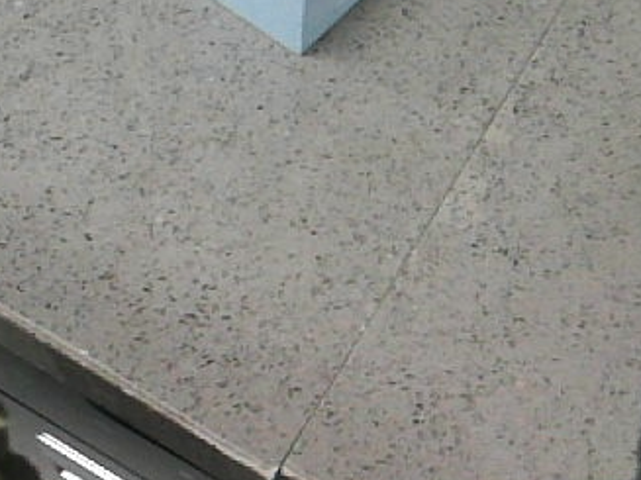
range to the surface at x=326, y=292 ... 34.4 centimetres
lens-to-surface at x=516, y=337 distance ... 34.2 centimetres
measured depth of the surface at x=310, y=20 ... 38.2 centimetres
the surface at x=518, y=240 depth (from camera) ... 36.2 centimetres
